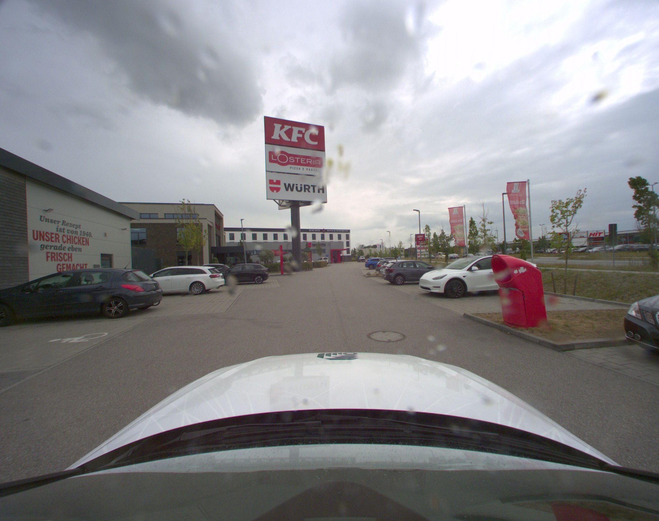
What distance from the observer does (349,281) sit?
58.4 ft

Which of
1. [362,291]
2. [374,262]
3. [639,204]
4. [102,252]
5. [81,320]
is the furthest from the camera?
[374,262]

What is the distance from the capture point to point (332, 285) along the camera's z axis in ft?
50.1

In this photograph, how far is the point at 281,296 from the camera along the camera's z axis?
11275 mm

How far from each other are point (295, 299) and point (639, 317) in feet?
29.9

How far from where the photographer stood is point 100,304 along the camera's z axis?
725 centimetres

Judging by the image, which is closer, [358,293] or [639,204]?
[358,293]

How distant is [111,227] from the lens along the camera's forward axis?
17.0m

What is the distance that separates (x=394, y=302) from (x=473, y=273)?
133 inches

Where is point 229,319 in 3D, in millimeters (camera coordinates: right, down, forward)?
(-2863, 1616, 6731)

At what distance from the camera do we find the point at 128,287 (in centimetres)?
741

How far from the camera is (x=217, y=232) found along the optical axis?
127 feet

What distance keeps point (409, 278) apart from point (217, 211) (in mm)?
32010

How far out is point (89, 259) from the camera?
14.6 metres

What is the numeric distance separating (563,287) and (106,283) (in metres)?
23.0

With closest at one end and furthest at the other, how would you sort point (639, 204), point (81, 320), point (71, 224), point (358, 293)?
point (81, 320) < point (358, 293) < point (71, 224) < point (639, 204)

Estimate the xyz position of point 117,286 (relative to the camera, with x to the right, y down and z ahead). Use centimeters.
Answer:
(-644, 80, 734)

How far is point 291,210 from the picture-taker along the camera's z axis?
110 feet

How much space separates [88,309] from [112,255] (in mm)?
12636

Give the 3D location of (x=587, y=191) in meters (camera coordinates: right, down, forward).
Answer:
(12.72, -3.32, 12.39)

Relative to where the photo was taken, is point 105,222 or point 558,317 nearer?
point 558,317

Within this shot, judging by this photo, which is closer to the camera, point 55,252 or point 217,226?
point 55,252

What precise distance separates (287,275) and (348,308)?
19.4 metres
